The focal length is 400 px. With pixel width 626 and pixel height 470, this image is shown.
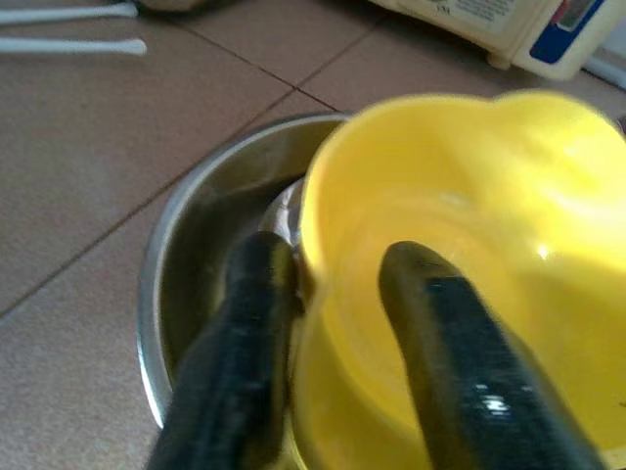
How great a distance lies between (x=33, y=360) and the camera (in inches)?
4.64

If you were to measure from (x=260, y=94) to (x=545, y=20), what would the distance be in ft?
0.561

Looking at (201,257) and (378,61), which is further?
(378,61)

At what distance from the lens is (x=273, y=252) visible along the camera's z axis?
0.296 feet

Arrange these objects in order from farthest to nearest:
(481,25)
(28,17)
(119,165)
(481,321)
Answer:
(481,25), (28,17), (119,165), (481,321)

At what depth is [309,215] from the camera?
0.097 metres

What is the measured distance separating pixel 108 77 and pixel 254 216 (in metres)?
0.116

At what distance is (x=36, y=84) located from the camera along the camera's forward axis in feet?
0.600

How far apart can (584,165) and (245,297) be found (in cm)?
14.1

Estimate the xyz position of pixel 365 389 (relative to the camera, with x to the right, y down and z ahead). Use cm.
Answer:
(1.4, 4.5, 11.3)

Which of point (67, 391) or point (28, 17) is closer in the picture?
point (67, 391)

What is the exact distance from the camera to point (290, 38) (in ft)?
0.826

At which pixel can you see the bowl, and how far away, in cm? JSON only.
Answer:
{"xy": [187, 245], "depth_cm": 12.5}

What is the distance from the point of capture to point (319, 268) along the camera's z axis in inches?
3.48

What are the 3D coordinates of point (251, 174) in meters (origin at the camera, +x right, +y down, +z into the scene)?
(-0.025, -0.022, 0.150)

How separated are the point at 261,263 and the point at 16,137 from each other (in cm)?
14.6

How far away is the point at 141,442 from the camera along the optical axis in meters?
0.111

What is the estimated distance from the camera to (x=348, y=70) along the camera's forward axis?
0.805 ft
